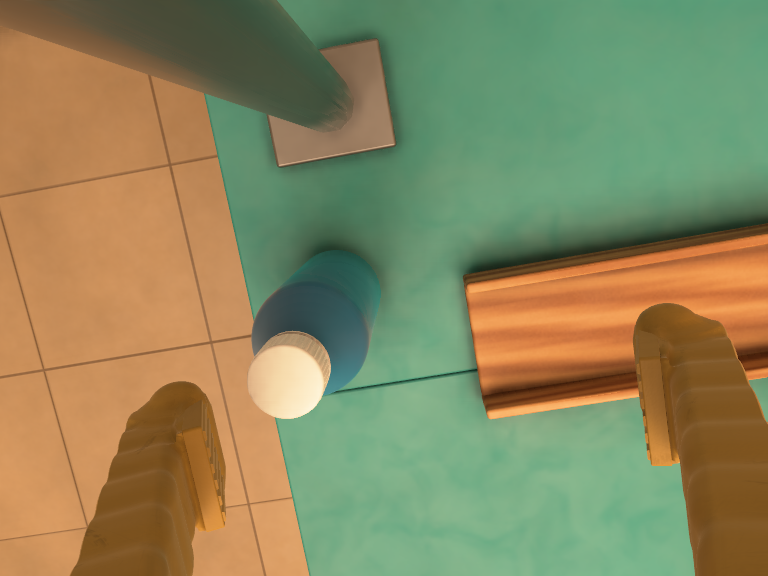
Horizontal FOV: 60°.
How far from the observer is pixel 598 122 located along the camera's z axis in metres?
0.379

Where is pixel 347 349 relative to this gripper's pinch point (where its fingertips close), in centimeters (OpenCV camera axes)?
(-2.8, -1.3, 4.6)

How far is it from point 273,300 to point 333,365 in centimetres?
4.0

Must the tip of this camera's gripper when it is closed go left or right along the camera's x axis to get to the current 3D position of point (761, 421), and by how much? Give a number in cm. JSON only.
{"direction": "right", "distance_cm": 6.5}

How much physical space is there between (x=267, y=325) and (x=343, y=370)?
0.120ft

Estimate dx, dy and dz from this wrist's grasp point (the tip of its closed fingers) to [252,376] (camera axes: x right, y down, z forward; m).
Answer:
(-0.060, -0.007, 0.006)

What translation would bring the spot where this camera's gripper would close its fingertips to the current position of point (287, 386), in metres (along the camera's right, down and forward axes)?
(-0.047, -0.003, 0.006)

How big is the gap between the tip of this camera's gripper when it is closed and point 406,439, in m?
0.197

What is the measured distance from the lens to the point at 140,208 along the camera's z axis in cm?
116.8

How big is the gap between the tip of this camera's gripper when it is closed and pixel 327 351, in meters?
0.051

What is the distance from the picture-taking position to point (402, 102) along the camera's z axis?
0.381 m

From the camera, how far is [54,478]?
1271 millimetres

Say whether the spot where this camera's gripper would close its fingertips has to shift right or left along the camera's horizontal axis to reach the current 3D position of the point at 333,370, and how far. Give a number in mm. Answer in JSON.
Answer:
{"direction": "left", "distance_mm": 34}

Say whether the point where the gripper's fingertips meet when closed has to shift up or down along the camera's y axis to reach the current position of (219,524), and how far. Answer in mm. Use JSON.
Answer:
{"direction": "down", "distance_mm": 32}

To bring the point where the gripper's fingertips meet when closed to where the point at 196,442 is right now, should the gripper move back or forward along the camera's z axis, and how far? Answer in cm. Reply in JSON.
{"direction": "back", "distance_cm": 3.7}

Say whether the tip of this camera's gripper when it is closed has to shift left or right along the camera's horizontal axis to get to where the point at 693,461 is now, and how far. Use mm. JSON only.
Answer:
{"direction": "right", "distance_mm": 48}

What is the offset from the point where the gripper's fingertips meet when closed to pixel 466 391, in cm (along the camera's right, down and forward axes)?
(3.8, 2.6, 18.1)

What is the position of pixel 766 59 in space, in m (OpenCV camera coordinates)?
(0.211, -0.126, 0.369)

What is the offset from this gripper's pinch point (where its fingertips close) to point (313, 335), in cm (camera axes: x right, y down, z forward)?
(-4.1, -1.9, 3.2)

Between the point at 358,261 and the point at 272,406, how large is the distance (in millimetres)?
153
